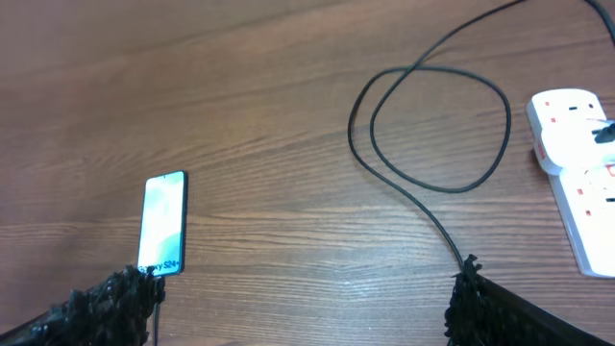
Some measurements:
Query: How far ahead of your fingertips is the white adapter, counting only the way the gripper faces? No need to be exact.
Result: Roughly 27 centimeters ahead of the tips.
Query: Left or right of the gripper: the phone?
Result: The answer is left.
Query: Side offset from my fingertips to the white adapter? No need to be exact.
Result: It's 29 centimeters right.
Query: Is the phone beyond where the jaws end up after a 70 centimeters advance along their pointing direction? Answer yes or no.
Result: no
